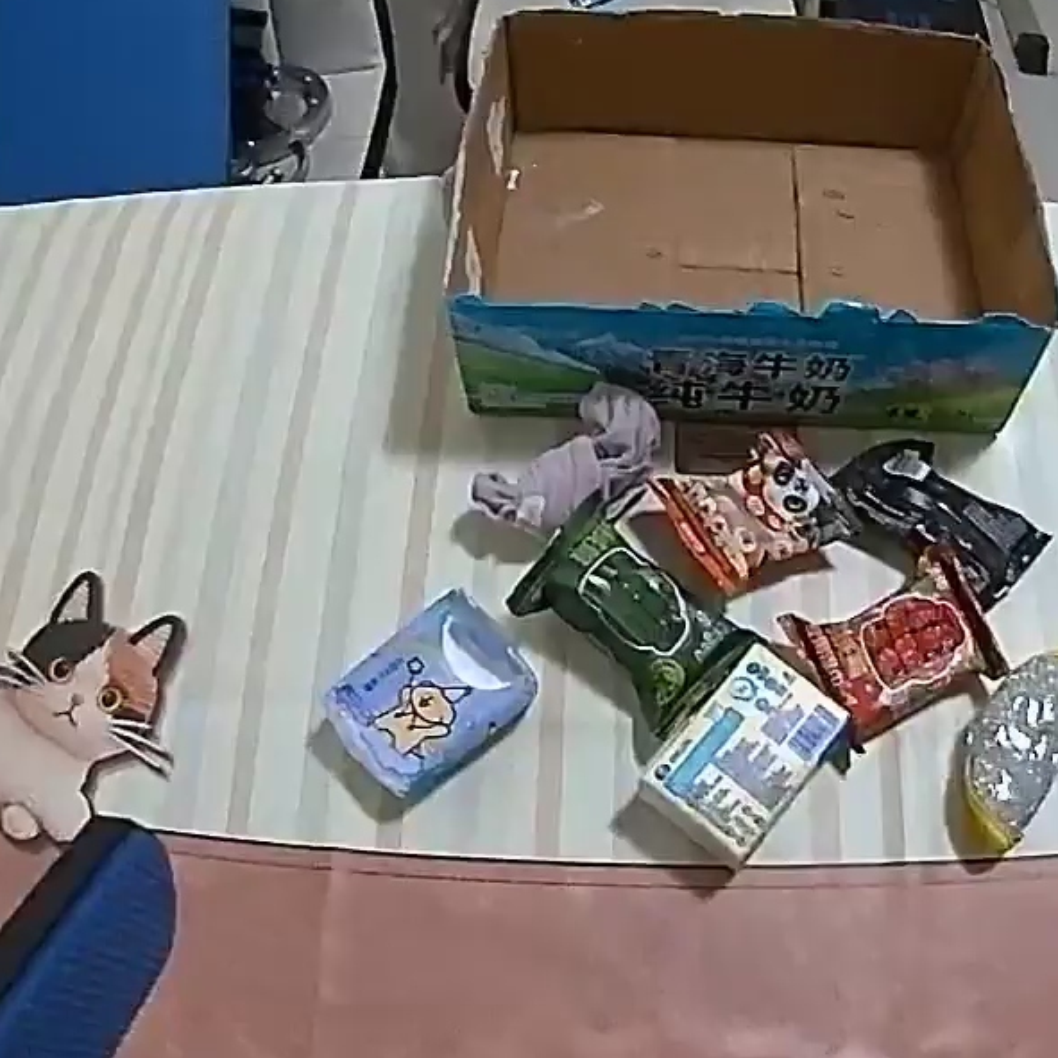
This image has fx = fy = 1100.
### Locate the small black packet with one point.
(931,514)

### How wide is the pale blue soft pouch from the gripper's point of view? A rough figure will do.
About 4 inches, judging by the image.

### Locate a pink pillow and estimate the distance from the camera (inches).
This photo doesn't show any pink pillow.

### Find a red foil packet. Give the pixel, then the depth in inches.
(888,656), 22 inches

